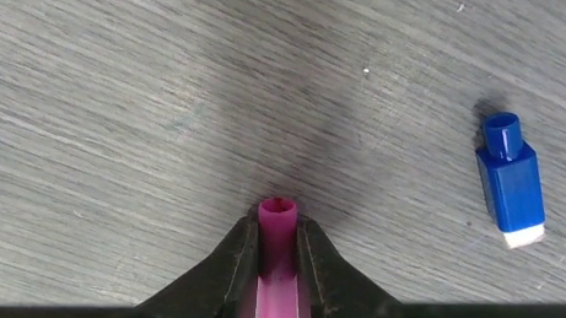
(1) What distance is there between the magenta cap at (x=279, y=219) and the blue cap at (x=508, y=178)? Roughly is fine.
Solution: The magenta cap at (x=279, y=219) and the blue cap at (x=508, y=178) are 6 centimeters apart.
